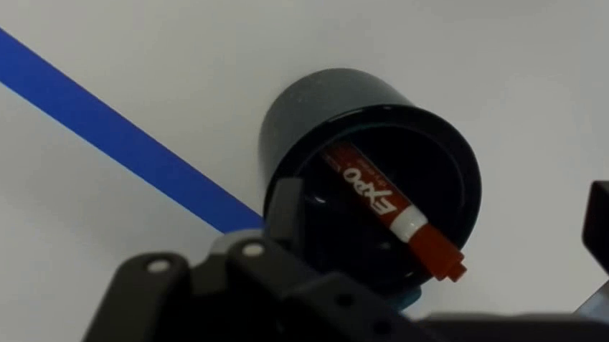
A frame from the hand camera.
Is a marker in the frame?
Answer: yes
How far off is pixel (187, 201) from pixel (180, 99) in centimeters?
Answer: around 6.4 centimeters
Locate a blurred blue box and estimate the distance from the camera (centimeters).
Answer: I can't spot any blurred blue box.
Estimate the distance between the camera and the dark teal mug @ (322, 102). Answer in centimeters.
Answer: around 24.9 centimeters
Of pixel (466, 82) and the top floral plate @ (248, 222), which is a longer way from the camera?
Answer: The camera can't see the top floral plate from here.
